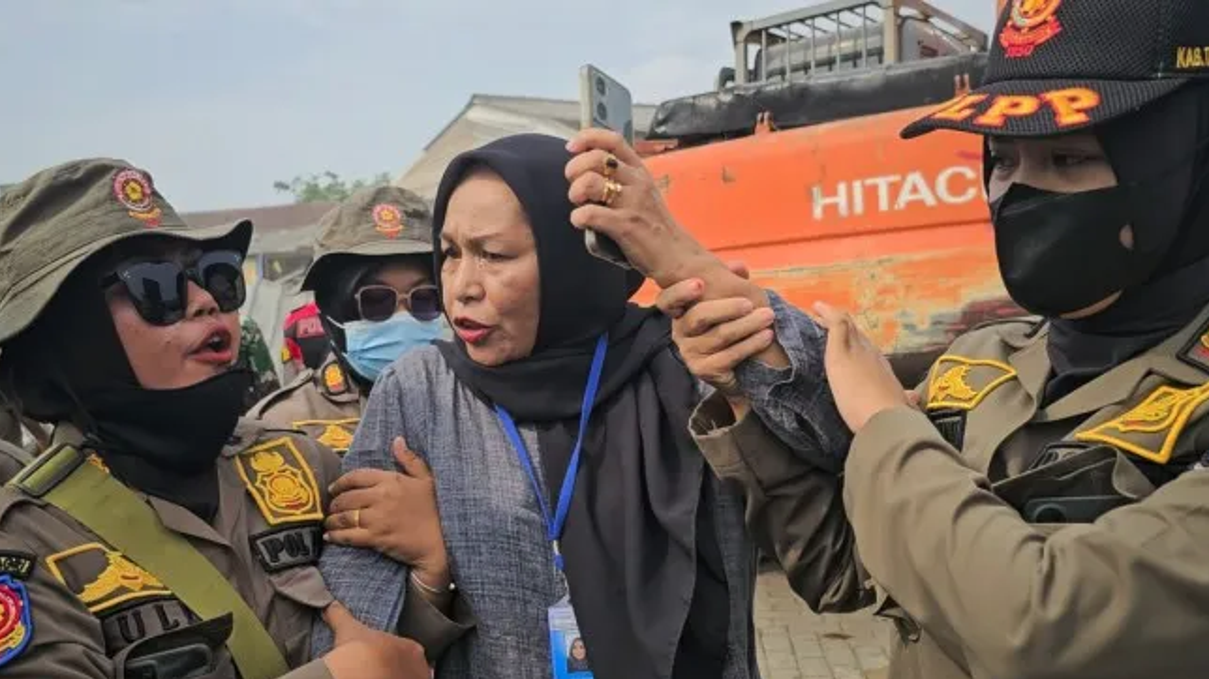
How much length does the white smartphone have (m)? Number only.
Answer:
0.17
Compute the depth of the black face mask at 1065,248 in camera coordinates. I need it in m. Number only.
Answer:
1.08
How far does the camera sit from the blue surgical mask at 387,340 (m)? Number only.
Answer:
2.03
